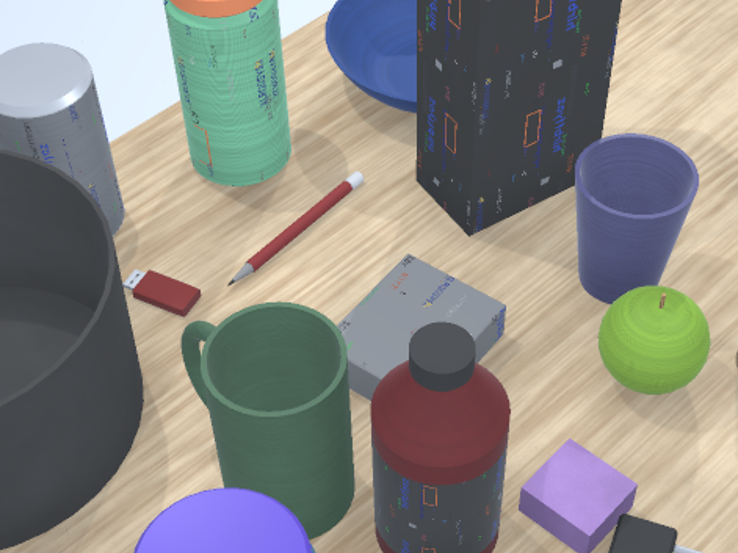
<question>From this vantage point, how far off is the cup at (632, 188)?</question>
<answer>31.6in</answer>
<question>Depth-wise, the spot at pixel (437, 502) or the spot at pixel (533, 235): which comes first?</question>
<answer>the spot at pixel (437, 502)</answer>
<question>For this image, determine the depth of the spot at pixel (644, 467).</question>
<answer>28.6in</answer>
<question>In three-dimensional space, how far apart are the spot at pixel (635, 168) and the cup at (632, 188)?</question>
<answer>0.6in</answer>
